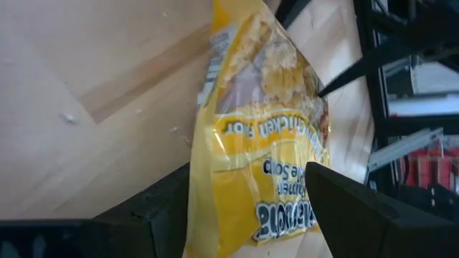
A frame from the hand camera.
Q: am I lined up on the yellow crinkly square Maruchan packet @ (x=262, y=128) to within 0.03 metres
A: yes
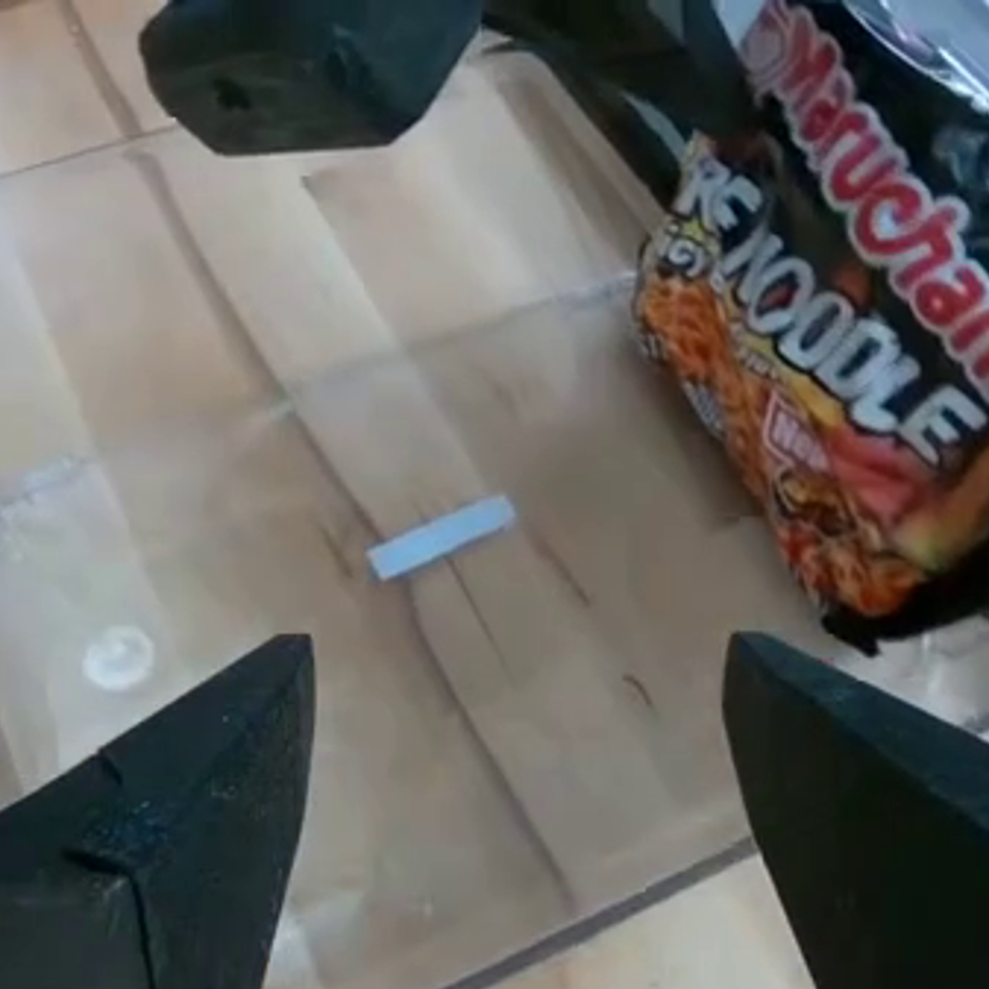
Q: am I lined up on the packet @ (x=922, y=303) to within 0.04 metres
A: no
